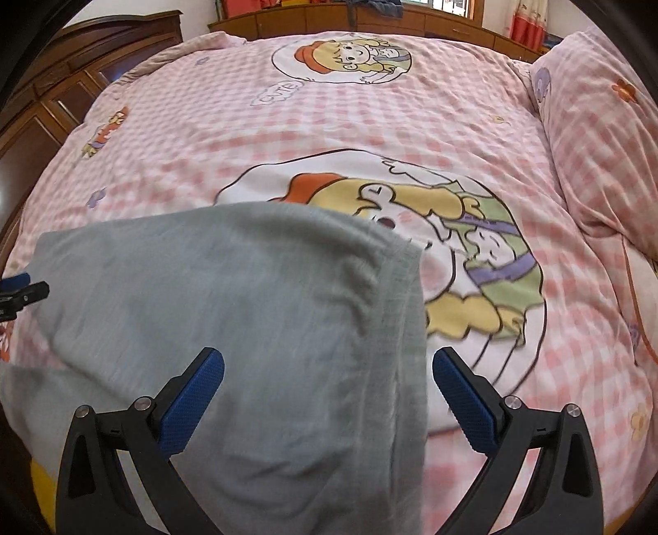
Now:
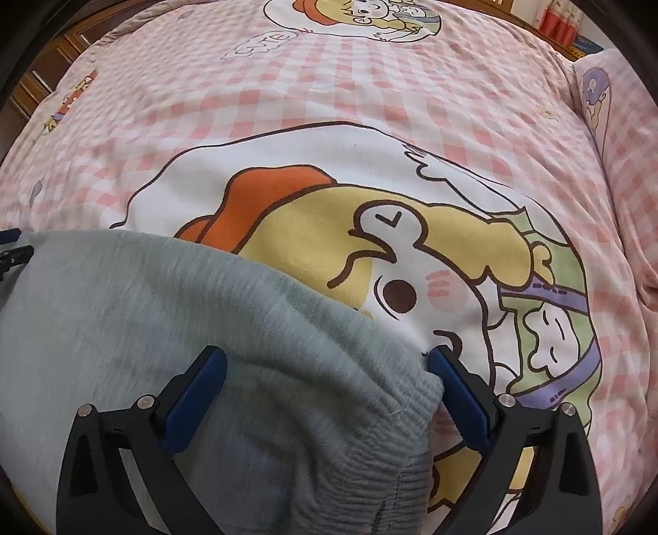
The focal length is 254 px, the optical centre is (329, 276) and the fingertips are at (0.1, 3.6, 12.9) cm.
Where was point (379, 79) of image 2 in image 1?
[366, 118]
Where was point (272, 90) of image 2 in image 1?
[300, 131]
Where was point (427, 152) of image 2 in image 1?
[395, 160]
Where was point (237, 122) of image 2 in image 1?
[283, 151]
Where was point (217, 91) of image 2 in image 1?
[264, 131]
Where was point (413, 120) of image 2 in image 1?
[387, 143]
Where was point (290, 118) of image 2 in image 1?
[316, 148]
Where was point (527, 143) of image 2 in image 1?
[470, 145]
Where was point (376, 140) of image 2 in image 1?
[366, 157]
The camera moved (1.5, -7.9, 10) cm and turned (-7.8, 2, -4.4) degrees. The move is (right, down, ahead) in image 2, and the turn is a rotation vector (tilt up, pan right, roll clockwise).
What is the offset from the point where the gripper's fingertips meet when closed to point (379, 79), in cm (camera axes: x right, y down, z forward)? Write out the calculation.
In image 1: (366, 118)
Lens distortion: too large to triangulate
Estimated depth ≈ 18.6 cm
Right of the camera ≈ 4.8 cm
Down from the camera ≈ -19.0 cm
Offset = (right, down, depth) − fingertips = (4.8, -19.0, 18.6) − (0.1, 3.6, 12.9) = (4.7, -22.6, 5.7) cm
Would closing now pinch that exact spot? no
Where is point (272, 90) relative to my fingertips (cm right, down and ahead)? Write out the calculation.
In image 1: (300, 131)
Lens distortion: too large to triangulate
Estimated depth ≈ 15.8 cm
Right of the camera ≈ -4.6 cm
Down from the camera ≈ -14.8 cm
Offset = (right, down, depth) − fingertips = (-4.6, -14.8, 15.8) − (0.1, 3.6, 12.9) = (-4.7, -18.4, 2.9) cm
Would closing now pinch that exact spot? no
